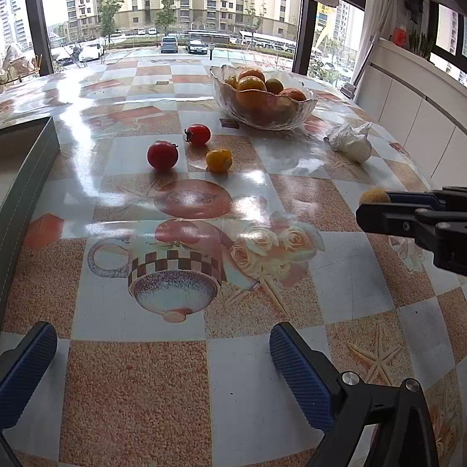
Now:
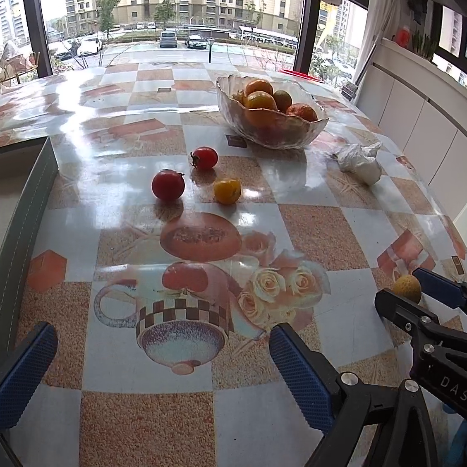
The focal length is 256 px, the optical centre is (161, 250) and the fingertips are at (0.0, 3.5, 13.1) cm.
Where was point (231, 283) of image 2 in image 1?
[223, 238]
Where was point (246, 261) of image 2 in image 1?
[238, 219]
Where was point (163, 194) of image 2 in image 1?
[157, 162]
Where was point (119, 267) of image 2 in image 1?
[114, 224]
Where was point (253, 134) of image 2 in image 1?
[245, 115]
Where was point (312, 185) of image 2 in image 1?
[304, 160]
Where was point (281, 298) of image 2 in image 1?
[274, 252]
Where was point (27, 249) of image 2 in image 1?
[25, 215]
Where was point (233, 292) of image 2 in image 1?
[225, 245]
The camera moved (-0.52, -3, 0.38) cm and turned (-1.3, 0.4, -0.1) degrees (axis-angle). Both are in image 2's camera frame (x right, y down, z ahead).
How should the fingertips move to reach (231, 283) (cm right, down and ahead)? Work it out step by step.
In image 1: (223, 238)
Lens distortion: small
Corrected for the turn = (223, 238) rotated by (1.3, -0.4, 0.1) degrees = (221, 232)
Parallax in y = 232 - 283 = -51 px
Pixels from centre = 232 - 250 = -18 px
Depth = (focal length × move down - pixels from centre × move ahead) / parallax = (256 × (-3) - (-18) × 0.38) / (-51) = (-768 - (-6.84)) / (-51) = -761.16 / (-51) = 14.9 cm
Right of the camera = (x - centre x) × depth / focal length = (231 - 161) × 14.9 / 256 = 4.1 cm
Down from the camera = (y - centre y) × depth / focal length = (283 - 250) × 14.9 / 256 = 1.9 cm
From the fingertips = (right, down, depth) - fingertips = (4.1, 1.9, 14.9) - (0.0, 3.5, 13.1) = (4.1, -1.6, 1.8) cm
Between the fingers? no
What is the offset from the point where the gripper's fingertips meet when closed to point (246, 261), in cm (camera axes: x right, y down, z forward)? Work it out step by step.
In image 1: (238, 219)
Lens distortion: small
Corrected for the turn = (238, 219) rotated by (1.3, -0.4, 0.1) degrees = (236, 213)
Parallax in y = 213 - 261 = -48 px
Pixels from centre = 213 - 250 = -37 px
Depth = (focal length × move down - pixels from centre × move ahead) / parallax = (256 × (-3) - (-37) × 0.38) / (-48) = (-768 - (-14.06)) / (-48) = -753.94 / (-48) = 15.7 cm
Right of the camera ≈ 5.4 cm
Down from the camera ≈ 0.7 cm
From the fingertips = (right, down, depth) - fingertips = (5.4, 0.7, 15.7) - (0.0, 3.5, 13.1) = (5.4, -2.8, 2.6) cm
Between the fingers? no
